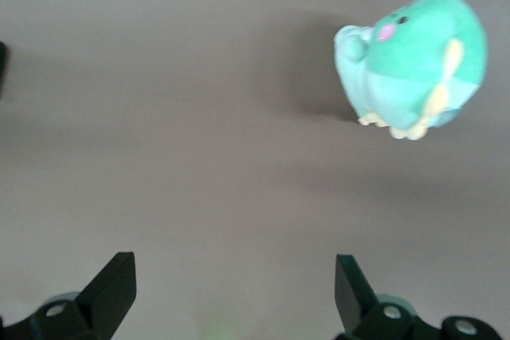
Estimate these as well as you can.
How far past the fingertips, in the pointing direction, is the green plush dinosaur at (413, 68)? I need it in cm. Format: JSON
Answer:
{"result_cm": 14.3}
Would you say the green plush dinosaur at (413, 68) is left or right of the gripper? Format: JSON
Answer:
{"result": "right"}
